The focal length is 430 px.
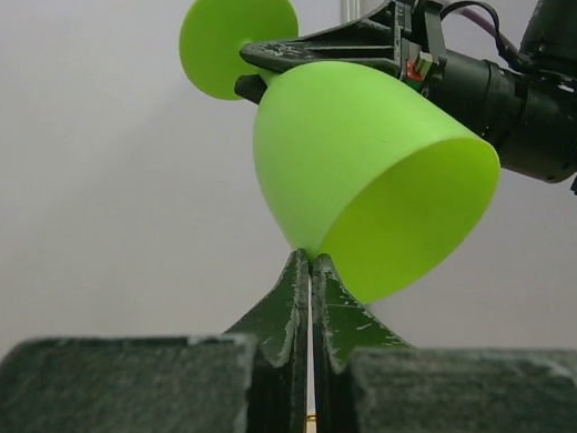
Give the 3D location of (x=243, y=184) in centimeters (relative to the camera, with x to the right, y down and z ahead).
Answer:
(-7.5, -5.3, 73.1)

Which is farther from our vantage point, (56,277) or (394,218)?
(56,277)

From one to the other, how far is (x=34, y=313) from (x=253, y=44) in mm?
475

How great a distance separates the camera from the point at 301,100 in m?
0.165

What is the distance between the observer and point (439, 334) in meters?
0.784

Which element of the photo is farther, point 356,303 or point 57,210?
point 57,210

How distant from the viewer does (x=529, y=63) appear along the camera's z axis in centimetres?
24.6

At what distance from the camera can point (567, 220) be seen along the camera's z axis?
0.611 metres

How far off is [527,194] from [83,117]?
646 millimetres

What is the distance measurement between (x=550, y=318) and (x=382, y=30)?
1.913 ft

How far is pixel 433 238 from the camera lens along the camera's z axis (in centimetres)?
18.2

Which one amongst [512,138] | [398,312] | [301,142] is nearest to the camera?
[301,142]

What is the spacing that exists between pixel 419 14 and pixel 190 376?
0.272 meters

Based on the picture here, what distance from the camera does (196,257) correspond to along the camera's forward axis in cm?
68.1

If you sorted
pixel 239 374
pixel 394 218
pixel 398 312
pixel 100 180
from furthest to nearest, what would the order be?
pixel 398 312, pixel 100 180, pixel 394 218, pixel 239 374

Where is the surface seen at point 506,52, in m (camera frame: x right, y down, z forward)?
(0.134, -0.100, 0.256)

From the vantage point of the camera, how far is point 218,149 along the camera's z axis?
69.5cm

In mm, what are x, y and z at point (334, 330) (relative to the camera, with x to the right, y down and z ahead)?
(9, 21, 82)

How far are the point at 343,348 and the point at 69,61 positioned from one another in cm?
59.4

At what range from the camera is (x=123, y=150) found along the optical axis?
1.964ft

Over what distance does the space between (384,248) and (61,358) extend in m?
0.165

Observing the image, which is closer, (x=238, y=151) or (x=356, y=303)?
(x=356, y=303)

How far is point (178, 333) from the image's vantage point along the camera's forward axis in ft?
2.185
